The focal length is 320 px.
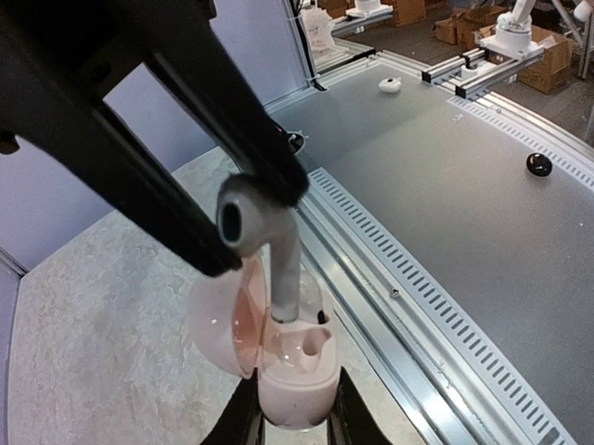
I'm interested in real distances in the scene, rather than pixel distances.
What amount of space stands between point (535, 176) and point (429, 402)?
0.398 metres

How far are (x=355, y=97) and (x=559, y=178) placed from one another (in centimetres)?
48.5

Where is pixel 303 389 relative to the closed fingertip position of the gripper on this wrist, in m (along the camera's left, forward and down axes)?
(-0.002, -0.028, -0.014)

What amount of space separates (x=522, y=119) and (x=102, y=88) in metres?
0.705

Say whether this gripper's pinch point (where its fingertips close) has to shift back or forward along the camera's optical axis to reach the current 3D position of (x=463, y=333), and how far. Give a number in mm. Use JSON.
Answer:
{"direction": "forward", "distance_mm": 224}

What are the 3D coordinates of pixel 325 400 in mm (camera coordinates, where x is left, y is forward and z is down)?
(-7, 67, 44)

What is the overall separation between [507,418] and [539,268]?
19.9 cm

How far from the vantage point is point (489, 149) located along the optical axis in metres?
0.487

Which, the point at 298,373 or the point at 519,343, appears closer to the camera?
the point at 298,373

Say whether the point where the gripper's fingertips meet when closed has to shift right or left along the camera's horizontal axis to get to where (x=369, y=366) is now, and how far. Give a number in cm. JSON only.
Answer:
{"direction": "right", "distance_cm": 8.6}

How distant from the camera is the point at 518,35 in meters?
0.603

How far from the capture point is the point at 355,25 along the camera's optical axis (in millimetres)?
1096

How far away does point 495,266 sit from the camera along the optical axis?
0.355 m

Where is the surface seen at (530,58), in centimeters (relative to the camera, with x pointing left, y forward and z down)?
(-65.9, 63.4, -44.6)

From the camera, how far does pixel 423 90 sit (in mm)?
665

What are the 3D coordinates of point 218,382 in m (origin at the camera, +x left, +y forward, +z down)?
(0.097, 0.362, 0.211)

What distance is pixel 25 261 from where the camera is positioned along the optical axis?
0.705 metres

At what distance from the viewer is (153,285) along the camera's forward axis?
50.2 cm

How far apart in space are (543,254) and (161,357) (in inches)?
22.09

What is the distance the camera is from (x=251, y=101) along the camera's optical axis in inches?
1.86

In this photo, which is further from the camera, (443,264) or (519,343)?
(443,264)

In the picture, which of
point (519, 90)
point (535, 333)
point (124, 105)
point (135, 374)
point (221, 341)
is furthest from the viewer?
point (519, 90)

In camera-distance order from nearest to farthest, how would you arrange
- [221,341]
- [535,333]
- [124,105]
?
[221,341] < [535,333] < [124,105]

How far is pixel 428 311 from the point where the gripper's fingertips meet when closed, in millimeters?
309

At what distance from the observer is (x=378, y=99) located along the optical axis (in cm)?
68.5

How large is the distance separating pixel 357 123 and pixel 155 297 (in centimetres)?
51.7
